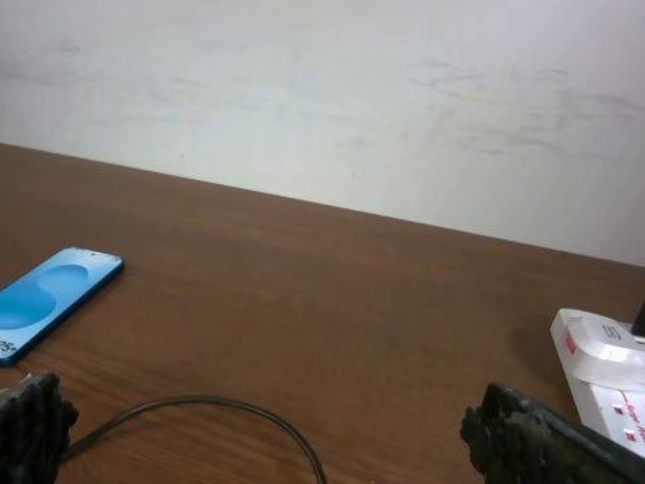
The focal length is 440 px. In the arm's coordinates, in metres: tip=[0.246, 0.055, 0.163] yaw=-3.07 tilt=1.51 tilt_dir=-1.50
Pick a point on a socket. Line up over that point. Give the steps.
Socket: at (638, 420)
Where the gripper would land: below the image
Gap right in the image ≈ 0.256 m
Gap up in the image ≈ 0.138 m
Image right, in the arm's axes = (cos(yaw), sin(yaw)) = (cos(-3.07), sin(-3.07)) = (-0.997, -0.072)
Image up, in the arm's axes = (-sin(yaw), cos(yaw)) = (0.072, -0.997)
Move = gap right * image right + gap up * image up = 0.256 * (-0.997, -0.072) + 0.138 * (0.072, -0.997) = (-0.245, -0.156) m
Goal = tip + move = (0.246, 0.055) + (-0.245, -0.156) = (0.001, -0.101) m
Length of the move = sqrt((-0.245)^2 + (-0.156)^2) = 0.290 m
Already lined up (within 0.02 m)? 0.290 >= 0.02, so no
